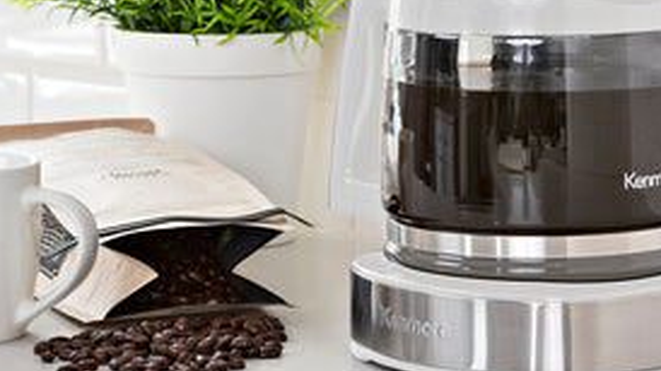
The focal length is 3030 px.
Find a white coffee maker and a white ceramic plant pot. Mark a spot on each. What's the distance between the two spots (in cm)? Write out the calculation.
White coffee maker: at (599, 1), depth ≈ 142.5 cm
White ceramic plant pot: at (227, 99), depth ≈ 170.3 cm
Offset across the image ≈ 19.5 cm
Depth offset = 170.3 - 142.5 = 27.8 cm
Straight-line distance = √(offset across the image² + depth offset²) = √(19.5² + 27.8²) = 34.0 cm
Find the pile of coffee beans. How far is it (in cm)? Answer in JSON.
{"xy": [165, 348], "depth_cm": 146.4}
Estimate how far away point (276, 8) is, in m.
1.715
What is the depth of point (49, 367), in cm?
146.1
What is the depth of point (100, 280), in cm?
152.8
